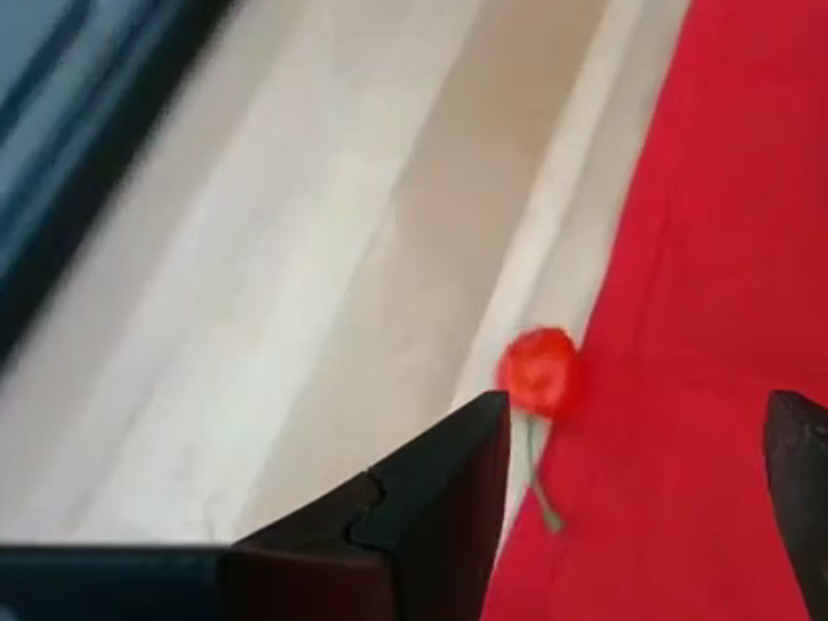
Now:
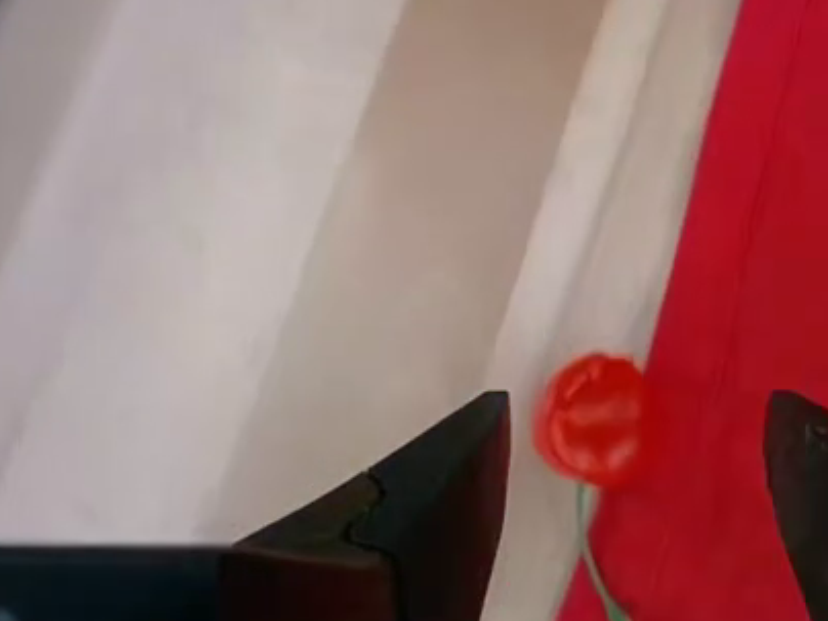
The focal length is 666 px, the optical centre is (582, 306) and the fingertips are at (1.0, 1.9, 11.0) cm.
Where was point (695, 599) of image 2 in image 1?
[612, 507]
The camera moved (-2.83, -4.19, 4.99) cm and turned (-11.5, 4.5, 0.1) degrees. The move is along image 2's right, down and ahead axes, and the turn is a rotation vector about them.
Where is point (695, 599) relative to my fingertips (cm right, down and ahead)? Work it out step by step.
In image 1: (612, 507)
Lens distortion: small
With the camera's turn undone = (612, 507) rotated by (11.5, -4.5, -0.1) degrees = (560, 368)
Disparity in y = 368 − 599 = -231 px
Pixels from centre = 368 − 306 = 62 px
Depth = (focal length × move down − pixels from centre × move ahead) / disparity = (666 × (-4.19) − 62 × 4.99) / (-231) = (-2790.54 − 309.38) / (-231) = -3099.92 / (-231) = 13.4 cm
Right of the camera = (x − centre x) × depth / focal length = (695 − 582) × 13.4 / 666 = 2.3 cm
Down from the camera = (y − centre y) × depth / focal length = (599 − 306) × 13.4 / 666 = 5.9 cm
From the fingertips = (right, down, depth) − fingertips = (2.3, 5.9, 13.4) − (1.0, 1.9, 11.0) = (1.3, 4.0, 2.4) cm
Between the fingers? no
